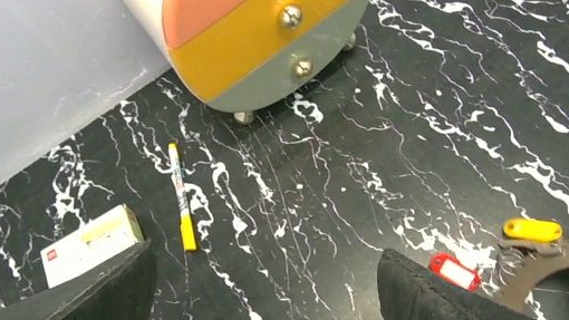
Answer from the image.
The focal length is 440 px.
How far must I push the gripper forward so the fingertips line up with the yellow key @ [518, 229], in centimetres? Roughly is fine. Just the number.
16
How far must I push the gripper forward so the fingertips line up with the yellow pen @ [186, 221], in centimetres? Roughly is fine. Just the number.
22
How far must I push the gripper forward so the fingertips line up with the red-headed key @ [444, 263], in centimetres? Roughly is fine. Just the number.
14
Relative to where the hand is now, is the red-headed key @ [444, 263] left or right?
right
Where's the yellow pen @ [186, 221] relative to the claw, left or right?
left
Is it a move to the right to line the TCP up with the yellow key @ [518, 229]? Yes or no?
Yes.
